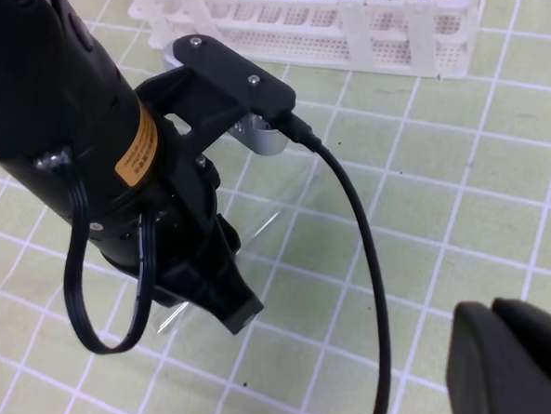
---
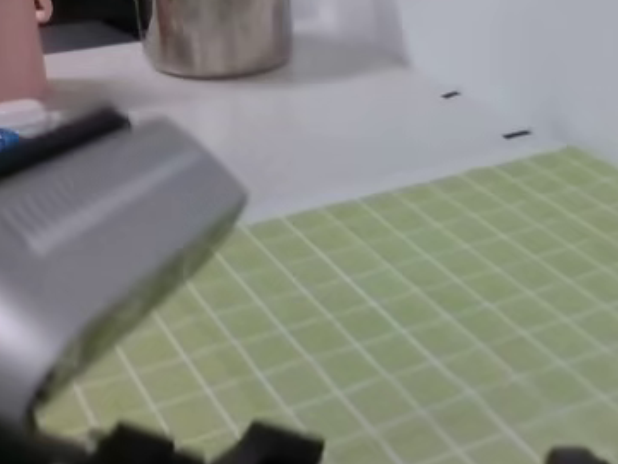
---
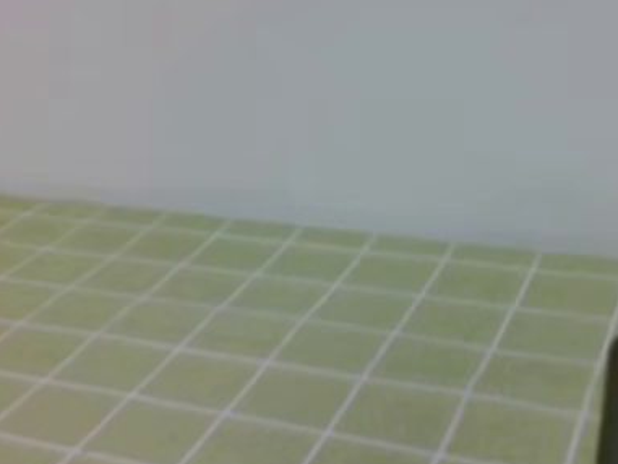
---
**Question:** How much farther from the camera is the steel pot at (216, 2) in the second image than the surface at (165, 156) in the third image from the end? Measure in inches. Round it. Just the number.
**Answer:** 43

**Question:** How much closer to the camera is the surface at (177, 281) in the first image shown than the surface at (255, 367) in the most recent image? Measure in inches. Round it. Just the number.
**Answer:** 8

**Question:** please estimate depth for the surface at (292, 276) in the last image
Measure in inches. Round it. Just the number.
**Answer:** 21

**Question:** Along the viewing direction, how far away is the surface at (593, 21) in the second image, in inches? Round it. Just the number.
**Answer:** 41

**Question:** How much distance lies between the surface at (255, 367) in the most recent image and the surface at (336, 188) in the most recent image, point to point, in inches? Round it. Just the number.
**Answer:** 6

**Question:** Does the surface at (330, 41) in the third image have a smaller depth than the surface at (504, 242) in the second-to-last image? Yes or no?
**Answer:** yes

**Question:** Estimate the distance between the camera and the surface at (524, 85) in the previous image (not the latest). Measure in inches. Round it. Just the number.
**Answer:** 46

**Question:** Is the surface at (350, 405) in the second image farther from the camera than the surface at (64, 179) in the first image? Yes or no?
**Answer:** yes

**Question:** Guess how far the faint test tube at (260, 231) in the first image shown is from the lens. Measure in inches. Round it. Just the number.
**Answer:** 15

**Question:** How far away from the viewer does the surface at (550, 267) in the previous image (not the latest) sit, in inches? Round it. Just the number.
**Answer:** 34

